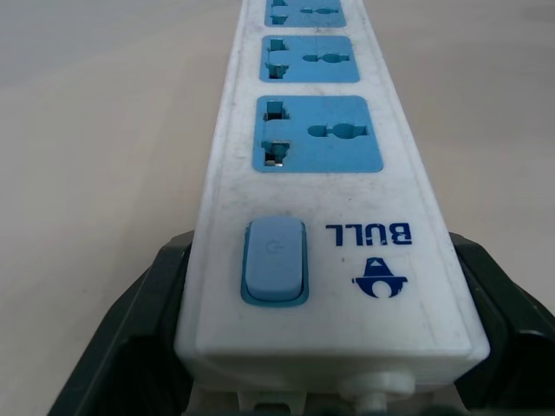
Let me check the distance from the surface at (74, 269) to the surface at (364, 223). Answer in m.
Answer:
0.093 m.
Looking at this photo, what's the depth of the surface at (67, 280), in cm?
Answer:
10.7 cm.
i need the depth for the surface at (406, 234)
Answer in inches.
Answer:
2.7 in.
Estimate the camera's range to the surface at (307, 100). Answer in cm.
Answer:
9.9 cm.
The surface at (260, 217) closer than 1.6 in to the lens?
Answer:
No.
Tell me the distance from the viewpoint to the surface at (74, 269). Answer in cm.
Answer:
10.9 cm.
